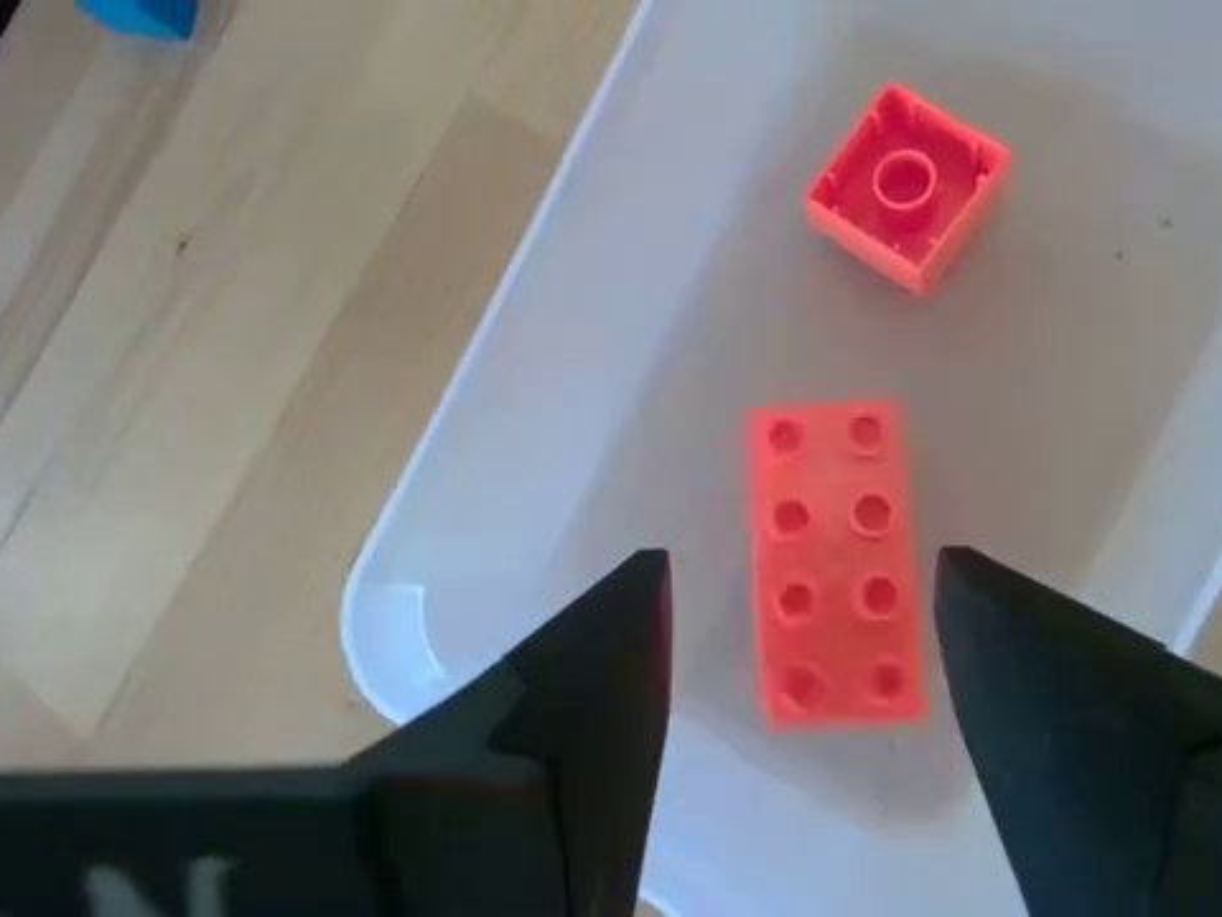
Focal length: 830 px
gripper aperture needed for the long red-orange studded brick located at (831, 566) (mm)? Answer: 33
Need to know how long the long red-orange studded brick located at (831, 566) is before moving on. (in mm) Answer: 64
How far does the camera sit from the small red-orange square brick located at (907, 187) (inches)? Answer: 7.3
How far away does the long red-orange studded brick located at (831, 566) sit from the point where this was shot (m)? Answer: 0.168
